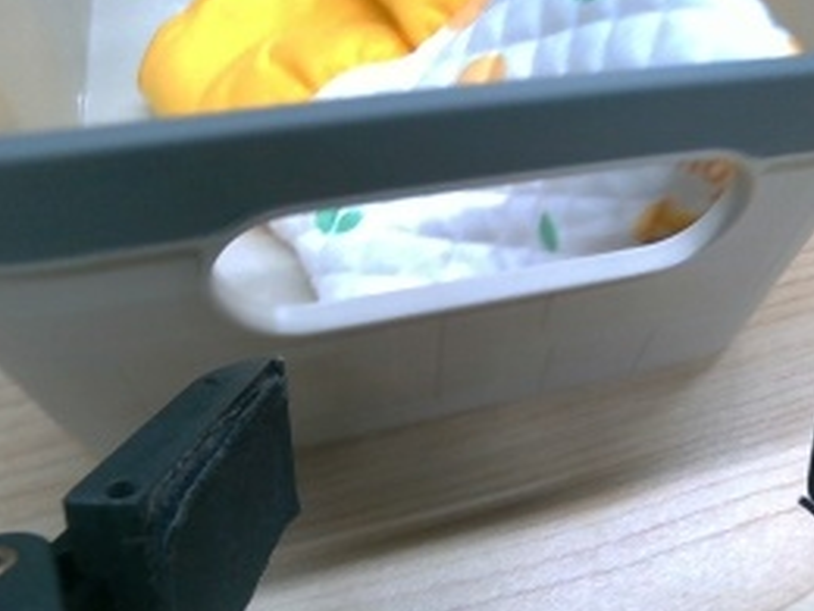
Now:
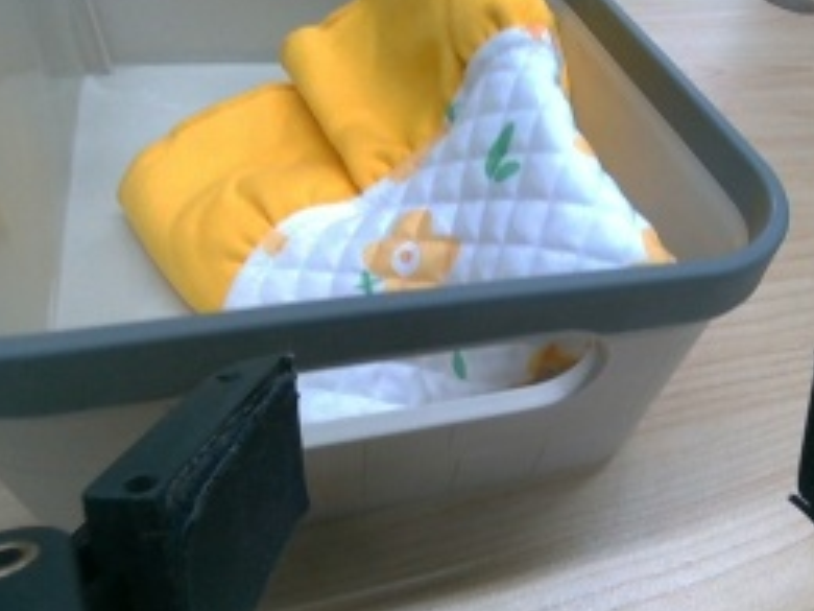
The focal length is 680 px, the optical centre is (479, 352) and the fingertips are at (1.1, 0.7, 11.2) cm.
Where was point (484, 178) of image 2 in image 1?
[569, 0]
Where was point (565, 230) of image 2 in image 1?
[685, 42]
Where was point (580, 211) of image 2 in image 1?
[704, 18]
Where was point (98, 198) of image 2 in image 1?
[118, 92]
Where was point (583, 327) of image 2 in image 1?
[726, 145]
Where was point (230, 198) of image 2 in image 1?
[263, 66]
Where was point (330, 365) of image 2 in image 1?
[389, 194]
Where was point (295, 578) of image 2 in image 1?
[363, 496]
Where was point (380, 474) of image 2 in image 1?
[459, 365]
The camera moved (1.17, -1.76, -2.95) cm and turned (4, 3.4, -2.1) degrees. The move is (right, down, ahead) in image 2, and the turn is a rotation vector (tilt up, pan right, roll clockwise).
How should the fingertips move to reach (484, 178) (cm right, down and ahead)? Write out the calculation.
In image 1: (569, 0)
Lens distortion: small
Without the rotation = (569, 0) rotated by (-4, -3.4, 2.1) degrees = (537, 63)
Disparity in y = 63 - 178 = -115 px
Pixels from centre = 63 - 352 = -289 px
Depth = (focal length * move down - pixels from centre * move ahead) / disparity = (680 * (-1.76) - (-289) * (-2.95)) / (-115) = (-1196.8 - 852.55) / (-115) = -2049.35 / (-115) = 17.8 cm
Right of the camera = (x - centre x) * depth / focal length = (484 - 479) * 17.8 / 680 = 0.1 cm
Down from the camera = (y - centre y) * depth / focal length = (178 - 352) * 17.8 / 680 = -4.6 cm
Offset = (right, down, depth) - fingertips = (0.1, -4.6, 17.8) - (1.1, 0.7, 11.2) = (-1.0, -5.3, 6.6) cm
Between the fingers? no
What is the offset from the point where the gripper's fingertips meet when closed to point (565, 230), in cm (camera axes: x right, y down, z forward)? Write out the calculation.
In image 1: (685, 42)
Lens distortion: small
Without the rotation = (685, 42) rotated by (-4, -3.4, 2.1) degrees = (646, 109)
Disparity in y = 109 - 230 = -121 px
Pixels from centre = 109 - 352 = -243 px
Depth = (focal length * move down - pixels from centre * move ahead) / disparity = (680 * (-1.76) - (-243) * (-2.95)) / (-121) = (-1196.8 - 716.85) / (-121) = -1913.65 / (-121) = 15.8 cm
Right of the camera = (x - centre x) * depth / focal length = (565 - 479) * 15.8 / 680 = 2.0 cm
Down from the camera = (y - centre y) * depth / focal length = (230 - 352) * 15.8 / 680 = -2.8 cm
Offset = (right, down, depth) - fingertips = (2.0, -2.8, 15.8) - (1.1, 0.7, 11.2) = (0.9, -3.5, 4.6) cm
Between the fingers? no
